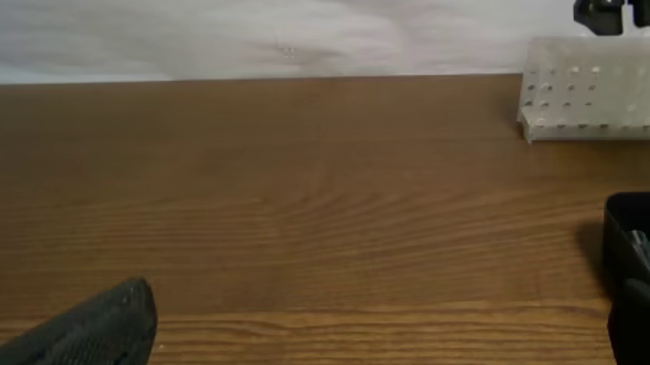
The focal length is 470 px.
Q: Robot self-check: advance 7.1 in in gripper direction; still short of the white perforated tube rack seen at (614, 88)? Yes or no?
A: yes
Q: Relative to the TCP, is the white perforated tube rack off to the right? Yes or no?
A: yes
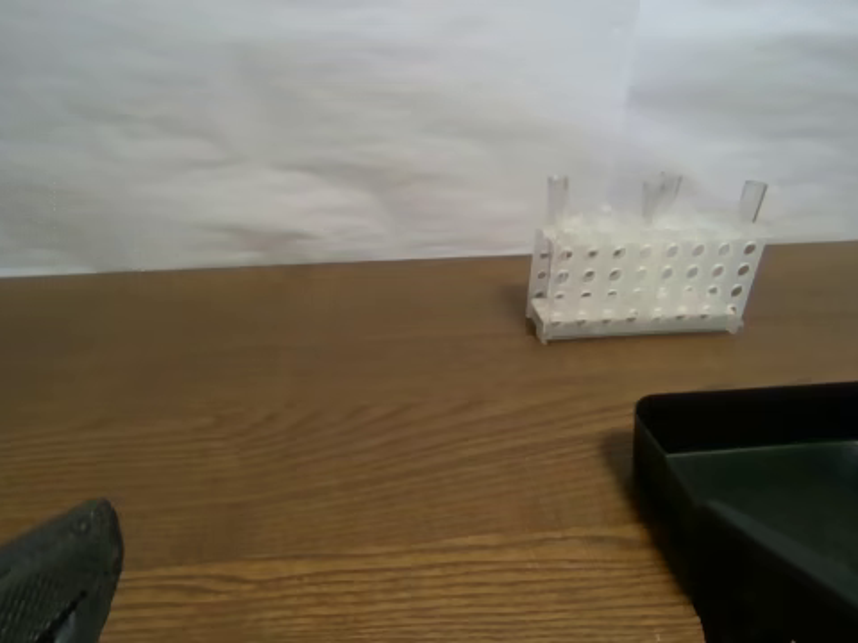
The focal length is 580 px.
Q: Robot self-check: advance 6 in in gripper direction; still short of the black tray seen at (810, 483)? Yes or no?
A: yes
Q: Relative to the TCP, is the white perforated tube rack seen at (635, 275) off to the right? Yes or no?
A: yes
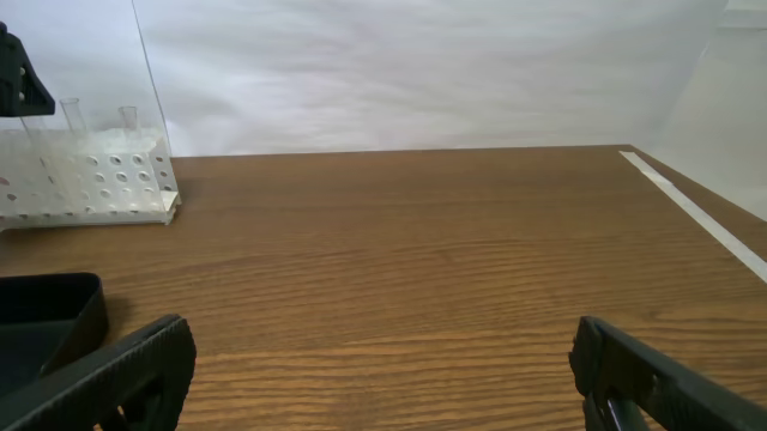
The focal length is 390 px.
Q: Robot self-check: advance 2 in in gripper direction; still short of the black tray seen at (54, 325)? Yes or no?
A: yes
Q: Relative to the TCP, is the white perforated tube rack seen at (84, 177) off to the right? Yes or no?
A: no
